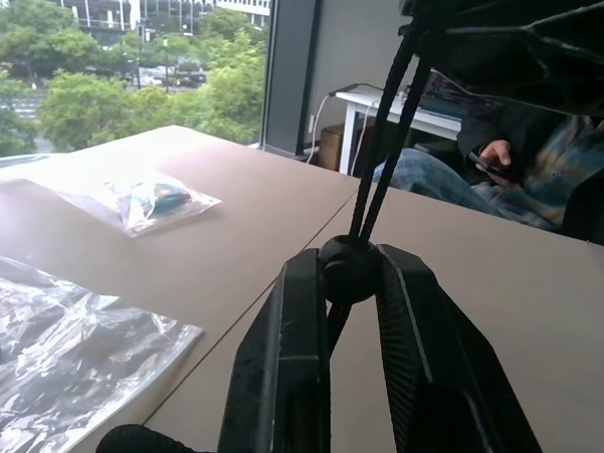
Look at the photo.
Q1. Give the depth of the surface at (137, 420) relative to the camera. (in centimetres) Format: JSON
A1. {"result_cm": 22.4}

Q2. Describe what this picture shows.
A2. A black gripper pinches a round bead on black cords above a light brown table with clear plastic packaging on it, while a seated person holds a phone in the background near a window overlooking trees.

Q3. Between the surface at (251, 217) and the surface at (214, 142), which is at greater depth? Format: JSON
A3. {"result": "surface at (214, 142)"}

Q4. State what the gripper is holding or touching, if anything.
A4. The gripper is holding a small round black bead with black cords running through it.

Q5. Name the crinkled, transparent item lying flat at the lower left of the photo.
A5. A clear plastic bag or sheet

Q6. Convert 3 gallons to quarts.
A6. 12 quarts

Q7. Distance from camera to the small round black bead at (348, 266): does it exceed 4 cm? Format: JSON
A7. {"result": true}

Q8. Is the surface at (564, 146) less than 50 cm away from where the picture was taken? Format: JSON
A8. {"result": false}

